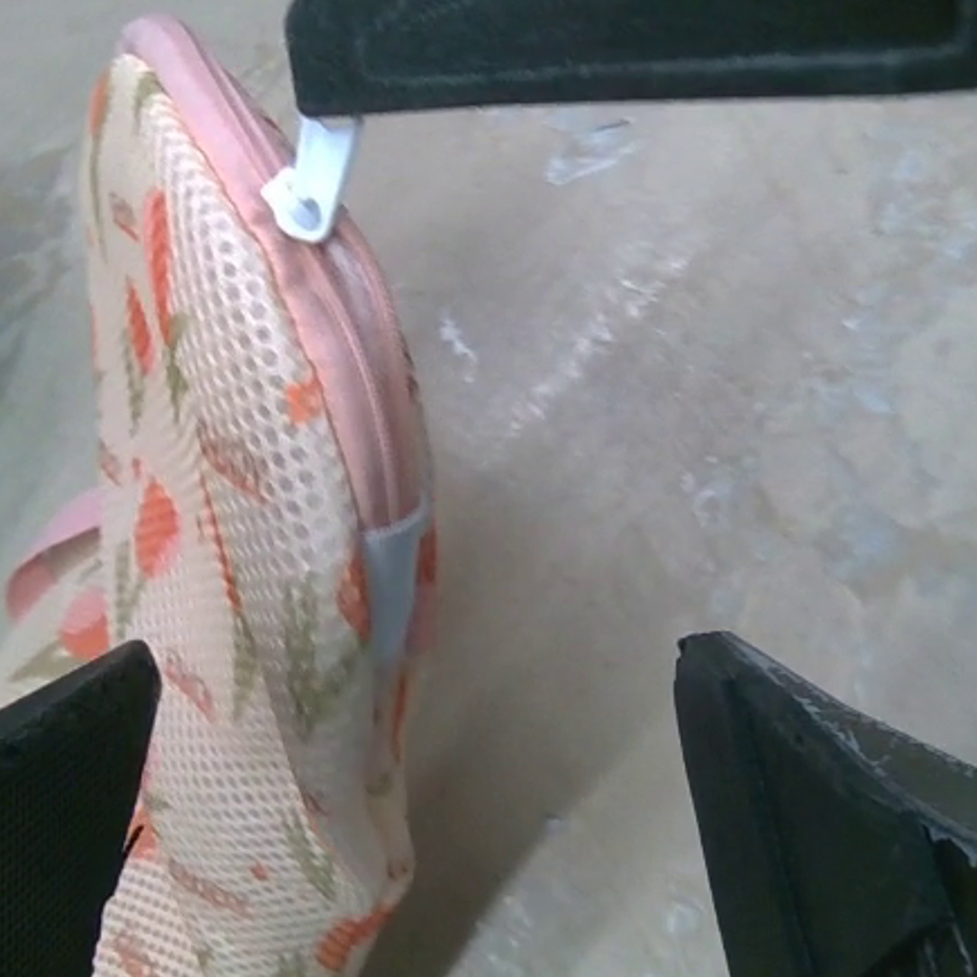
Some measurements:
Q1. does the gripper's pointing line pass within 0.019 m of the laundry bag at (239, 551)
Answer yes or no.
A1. no

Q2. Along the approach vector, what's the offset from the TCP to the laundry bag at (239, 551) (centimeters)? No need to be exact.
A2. 1

